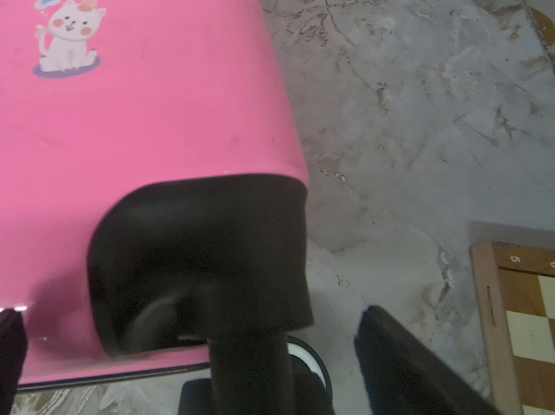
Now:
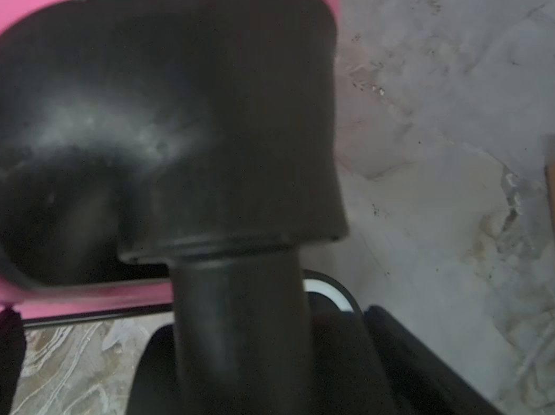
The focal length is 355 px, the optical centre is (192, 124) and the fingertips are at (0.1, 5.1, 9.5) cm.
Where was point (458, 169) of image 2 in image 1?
[404, 247]
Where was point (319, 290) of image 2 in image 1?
[296, 353]
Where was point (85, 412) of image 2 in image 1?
out of view
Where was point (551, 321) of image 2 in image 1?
[478, 379]
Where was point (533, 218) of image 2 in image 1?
[462, 290]
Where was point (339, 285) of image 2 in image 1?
[310, 348]
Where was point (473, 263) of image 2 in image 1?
[417, 328]
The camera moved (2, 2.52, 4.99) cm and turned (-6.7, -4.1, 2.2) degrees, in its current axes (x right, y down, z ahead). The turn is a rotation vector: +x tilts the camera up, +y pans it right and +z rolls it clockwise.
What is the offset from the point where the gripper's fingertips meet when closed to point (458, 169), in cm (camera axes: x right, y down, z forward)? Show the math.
Same point in image 1: (404, 247)
Lens distortion: small, but non-square pixels can throw off triangulation
Estimated depth ≈ 24.0 cm
Right of the camera ≈ 18.1 cm
Down from the camera ≈ 2.8 cm
From the fingertips = (right, down, depth) − fingertips = (18.1, 2.8, 24.0) − (0.1, 5.1, 9.5) = (18.0, -2.3, 14.5) cm
Is that point where the fingertips would close? no
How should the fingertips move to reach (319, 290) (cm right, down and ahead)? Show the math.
Same point in image 1: (296, 353)
Lens distortion: small
Corrected for the turn = (296, 353) rotated by (6.7, 4.1, -2.2) degrees = (324, 298)
Parallax in y = 298 − 290 = 8 px, too small to triangulate
Estimated depth ≈ 19.1 cm
Right of the camera ≈ 6.8 cm
Down from the camera ≈ 8.3 cm
From the fingertips = (right, down, depth) − fingertips = (6.8, 8.3, 19.1) − (0.1, 5.1, 9.5) = (6.7, 3.2, 9.6) cm
Is that point where the fingertips would close? no
